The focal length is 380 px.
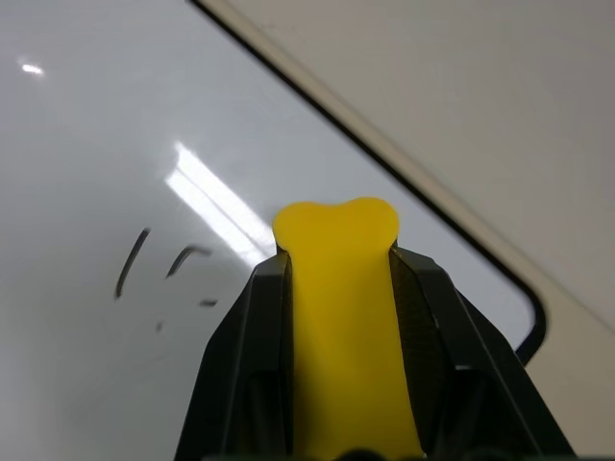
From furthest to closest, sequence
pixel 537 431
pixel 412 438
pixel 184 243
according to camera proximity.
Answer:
1. pixel 184 243
2. pixel 412 438
3. pixel 537 431

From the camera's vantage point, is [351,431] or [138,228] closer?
[351,431]

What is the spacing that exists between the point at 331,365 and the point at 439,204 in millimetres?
69

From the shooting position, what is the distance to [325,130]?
129 mm

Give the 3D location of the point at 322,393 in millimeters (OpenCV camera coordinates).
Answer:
(4, 35, 82)

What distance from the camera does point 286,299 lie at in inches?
3.11

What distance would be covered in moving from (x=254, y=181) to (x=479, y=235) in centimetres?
7.5

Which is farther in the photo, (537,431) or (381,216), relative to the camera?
(381,216)

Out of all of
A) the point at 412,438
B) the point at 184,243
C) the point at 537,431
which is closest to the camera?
the point at 537,431

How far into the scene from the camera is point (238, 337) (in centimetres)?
6.7

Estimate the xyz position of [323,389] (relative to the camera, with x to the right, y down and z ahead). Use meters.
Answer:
(0.005, 0.035, 0.082)

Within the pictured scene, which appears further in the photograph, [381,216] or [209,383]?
[381,216]

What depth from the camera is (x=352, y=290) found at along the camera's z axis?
0.304 feet

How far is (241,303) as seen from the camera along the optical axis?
0.245 ft

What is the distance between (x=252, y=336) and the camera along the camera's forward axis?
66 mm

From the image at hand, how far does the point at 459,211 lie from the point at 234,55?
0.312 feet

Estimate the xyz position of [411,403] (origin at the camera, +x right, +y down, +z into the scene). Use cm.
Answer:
(2.3, 3.6, 7.8)

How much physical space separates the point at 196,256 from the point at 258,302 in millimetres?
51

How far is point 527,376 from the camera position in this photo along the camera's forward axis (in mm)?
62

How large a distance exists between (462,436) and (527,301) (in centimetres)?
6.8

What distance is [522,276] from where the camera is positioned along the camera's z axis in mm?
120

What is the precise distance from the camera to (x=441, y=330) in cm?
6.5
